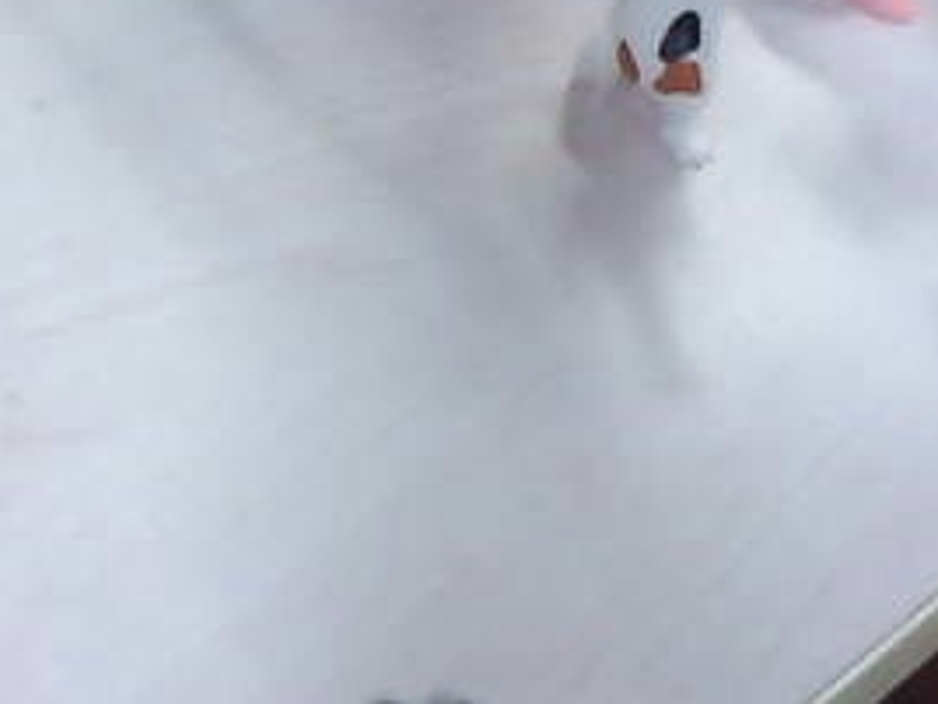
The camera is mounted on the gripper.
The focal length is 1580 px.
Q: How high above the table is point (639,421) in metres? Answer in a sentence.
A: Point (639,421) is 0.000 metres above the table.
